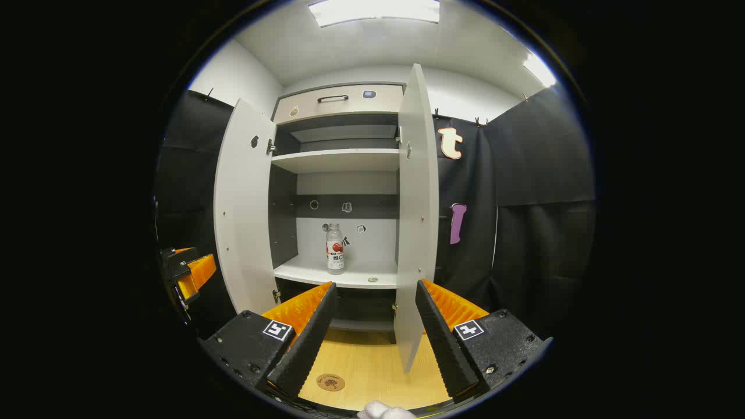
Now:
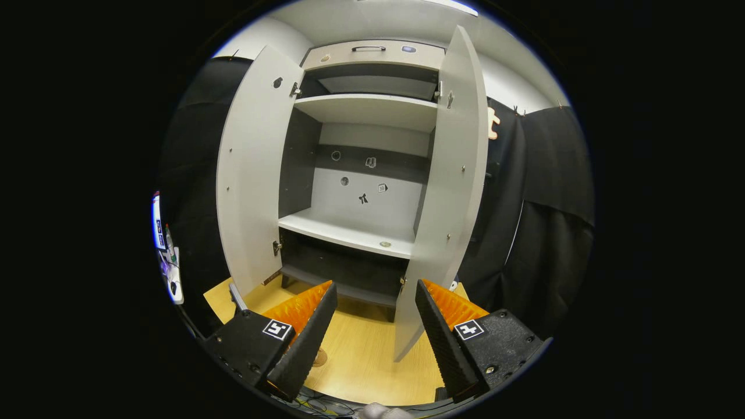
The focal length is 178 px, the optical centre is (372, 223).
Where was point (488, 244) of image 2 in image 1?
[468, 257]
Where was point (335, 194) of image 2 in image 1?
[319, 240]
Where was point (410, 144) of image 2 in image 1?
[380, 184]
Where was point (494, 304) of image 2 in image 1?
[491, 305]
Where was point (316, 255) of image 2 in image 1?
hidden
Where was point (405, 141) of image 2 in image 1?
[375, 183]
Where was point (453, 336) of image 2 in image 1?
on the gripper
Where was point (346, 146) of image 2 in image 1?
[320, 195]
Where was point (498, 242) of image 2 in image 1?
[477, 253]
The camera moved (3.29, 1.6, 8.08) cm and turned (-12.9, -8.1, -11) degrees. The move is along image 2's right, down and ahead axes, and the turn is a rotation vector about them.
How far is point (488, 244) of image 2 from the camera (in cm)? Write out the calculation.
Match in image 1: (468, 257)
Lens distortion: too large to triangulate
Depth by eye ~ 94.3 cm
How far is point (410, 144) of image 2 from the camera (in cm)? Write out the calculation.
Match in image 1: (380, 184)
Lens distortion: too large to triangulate
Depth by eye ~ 64.2 cm
